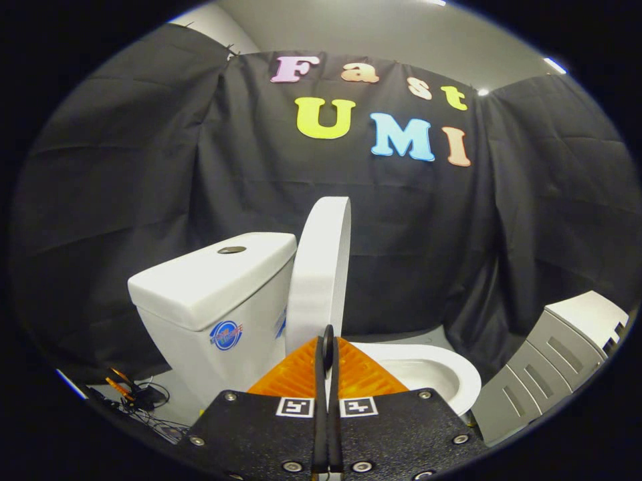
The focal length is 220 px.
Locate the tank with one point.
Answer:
(212,293)

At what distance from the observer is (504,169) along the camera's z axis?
82.9cm

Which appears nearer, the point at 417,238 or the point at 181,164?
the point at 181,164

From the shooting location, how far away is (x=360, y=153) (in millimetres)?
1044

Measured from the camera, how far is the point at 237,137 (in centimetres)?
95.7

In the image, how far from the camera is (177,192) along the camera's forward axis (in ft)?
2.871

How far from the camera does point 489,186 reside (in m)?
0.969

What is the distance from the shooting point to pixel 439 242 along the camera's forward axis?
44.48 inches

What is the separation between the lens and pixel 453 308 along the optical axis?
1222mm

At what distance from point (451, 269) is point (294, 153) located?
120.4cm

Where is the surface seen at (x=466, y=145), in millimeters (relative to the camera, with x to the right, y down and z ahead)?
(900, -697, 987)

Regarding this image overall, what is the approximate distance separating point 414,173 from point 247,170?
2.937 ft

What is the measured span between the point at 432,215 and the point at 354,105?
86.9 cm

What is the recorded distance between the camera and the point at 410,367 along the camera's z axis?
41.8cm

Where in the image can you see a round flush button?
[231, 250]

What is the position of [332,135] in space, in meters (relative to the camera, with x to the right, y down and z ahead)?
(0.056, -0.644, 1.027)

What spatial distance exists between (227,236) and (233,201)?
205mm
